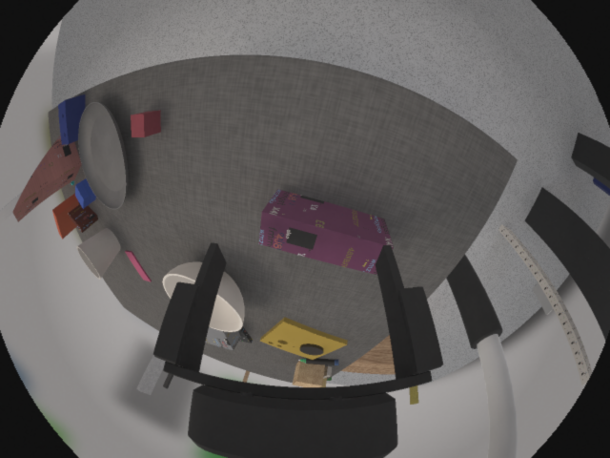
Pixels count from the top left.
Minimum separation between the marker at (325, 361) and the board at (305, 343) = 8 mm
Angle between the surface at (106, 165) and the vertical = 90°
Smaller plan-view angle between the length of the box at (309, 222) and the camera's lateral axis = 12°
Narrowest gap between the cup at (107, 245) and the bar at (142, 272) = 19 mm
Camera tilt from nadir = 35°
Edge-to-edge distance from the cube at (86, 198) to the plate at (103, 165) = 31 mm
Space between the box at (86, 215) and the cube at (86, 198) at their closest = 49 mm
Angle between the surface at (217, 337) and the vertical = 77°
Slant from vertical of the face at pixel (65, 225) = 0°
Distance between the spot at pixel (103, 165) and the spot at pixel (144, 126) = 169 mm
